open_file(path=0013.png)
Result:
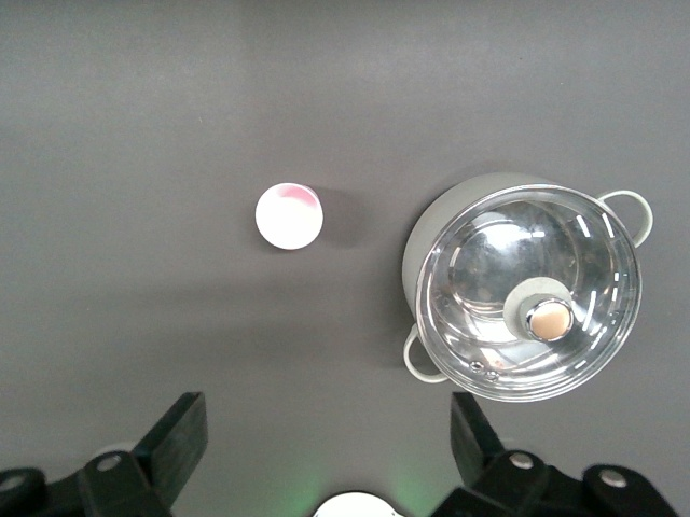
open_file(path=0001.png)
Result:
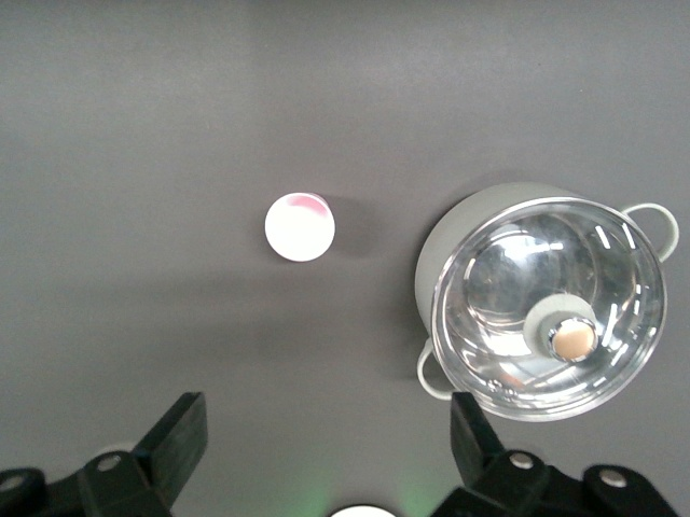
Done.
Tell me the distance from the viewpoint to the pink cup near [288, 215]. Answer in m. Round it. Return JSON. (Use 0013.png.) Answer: {"answer_m": 0.48}
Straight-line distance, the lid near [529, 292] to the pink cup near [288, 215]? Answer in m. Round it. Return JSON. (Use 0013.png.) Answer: {"answer_m": 0.27}
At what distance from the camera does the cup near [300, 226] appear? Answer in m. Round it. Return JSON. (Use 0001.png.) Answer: {"answer_m": 0.46}
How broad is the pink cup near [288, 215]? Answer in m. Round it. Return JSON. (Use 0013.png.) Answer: {"answer_m": 0.08}
